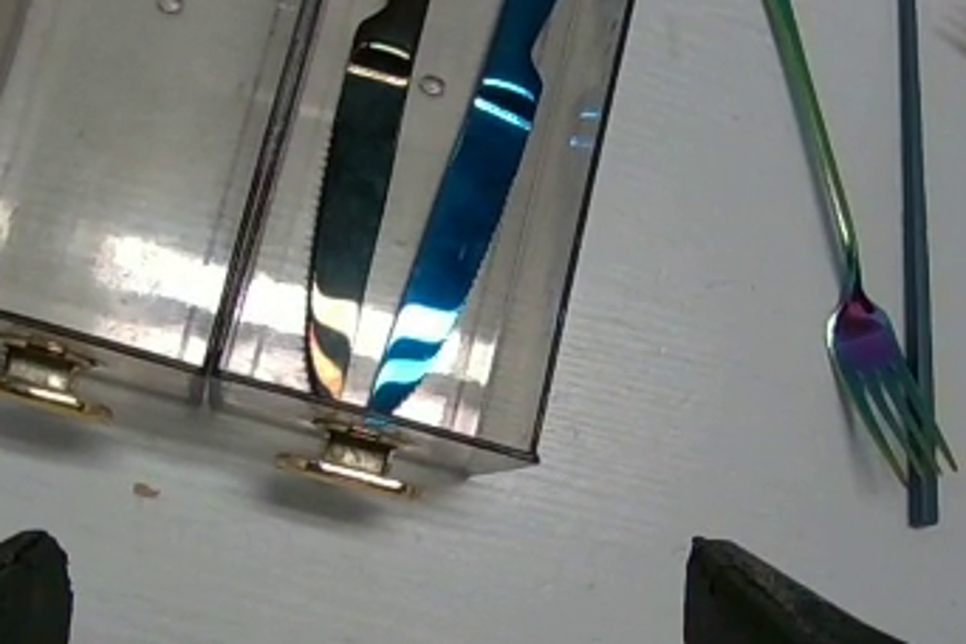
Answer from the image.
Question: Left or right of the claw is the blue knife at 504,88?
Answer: Right

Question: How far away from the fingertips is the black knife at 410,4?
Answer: Approximately 23.1 centimetres

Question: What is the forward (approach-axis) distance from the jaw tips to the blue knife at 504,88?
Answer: Approximately 20.9 centimetres

